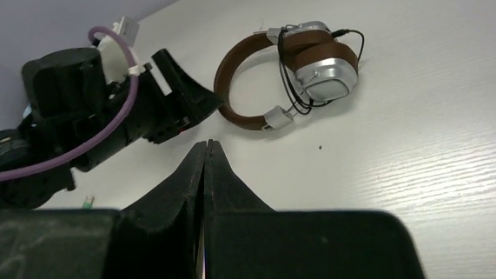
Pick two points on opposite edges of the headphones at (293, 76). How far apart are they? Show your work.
Real size ≈ 12.8 cm
Endpoints: (270, 29), (310, 111)
Size in the image = √((310 - 270)² + (111 - 29)²) = 91 px
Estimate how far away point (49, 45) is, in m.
0.844
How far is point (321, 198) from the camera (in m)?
0.387
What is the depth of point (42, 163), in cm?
28.4
